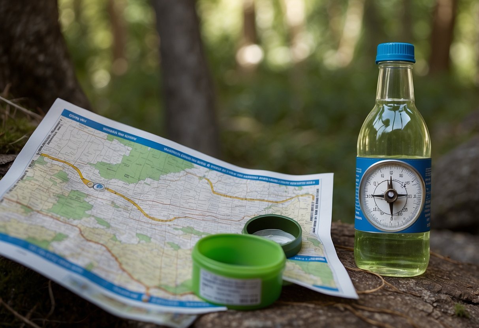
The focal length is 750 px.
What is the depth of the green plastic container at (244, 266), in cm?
58.1
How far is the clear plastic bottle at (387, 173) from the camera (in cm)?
67.0
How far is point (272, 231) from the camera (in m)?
0.682
